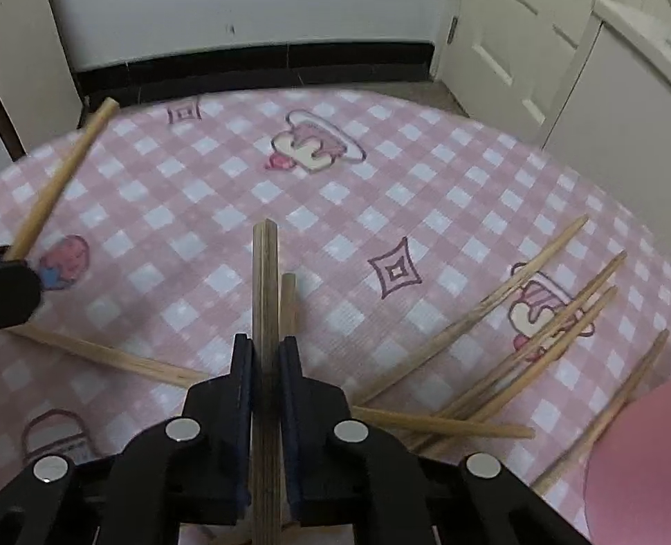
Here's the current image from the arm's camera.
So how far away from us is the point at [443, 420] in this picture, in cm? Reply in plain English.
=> The point at [443, 420] sits about 15.4cm away.
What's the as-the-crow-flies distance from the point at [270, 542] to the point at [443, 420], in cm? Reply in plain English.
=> roughly 8.0cm
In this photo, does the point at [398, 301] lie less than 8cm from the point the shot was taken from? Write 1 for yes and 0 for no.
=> 0
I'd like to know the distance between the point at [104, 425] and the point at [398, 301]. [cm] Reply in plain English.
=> My estimate is 12.9cm.
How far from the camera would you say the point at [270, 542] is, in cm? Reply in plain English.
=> About 10.2cm.
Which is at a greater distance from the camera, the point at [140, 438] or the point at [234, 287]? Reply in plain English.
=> The point at [234, 287] is deeper.
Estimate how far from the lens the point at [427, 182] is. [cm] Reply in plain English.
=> 22.5cm, roughly.
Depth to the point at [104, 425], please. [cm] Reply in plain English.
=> The point at [104, 425] sits about 13.7cm away.
